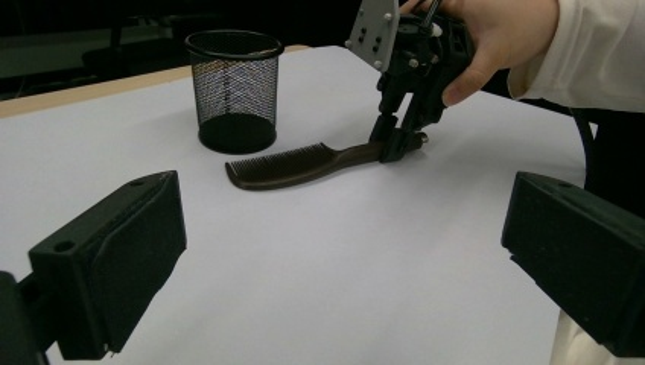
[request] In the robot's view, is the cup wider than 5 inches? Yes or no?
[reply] no
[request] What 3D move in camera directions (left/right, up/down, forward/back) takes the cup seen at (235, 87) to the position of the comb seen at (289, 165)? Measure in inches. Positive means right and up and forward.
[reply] [+1.8, -2.7, +1.0]
